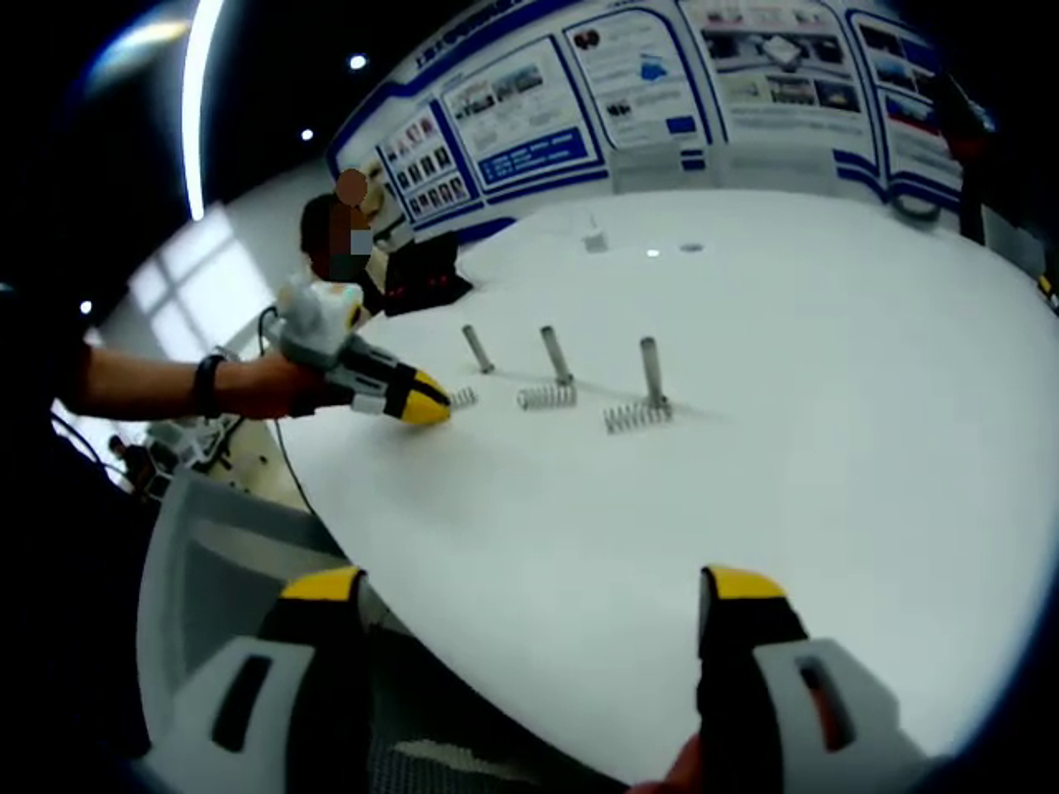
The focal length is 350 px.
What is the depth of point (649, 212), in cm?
70.7
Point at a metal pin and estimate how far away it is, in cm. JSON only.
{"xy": [469, 330], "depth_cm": 35.1}
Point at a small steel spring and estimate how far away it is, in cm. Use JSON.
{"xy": [553, 396], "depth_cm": 30.6}
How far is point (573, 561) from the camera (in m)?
0.192
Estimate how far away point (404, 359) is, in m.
0.499
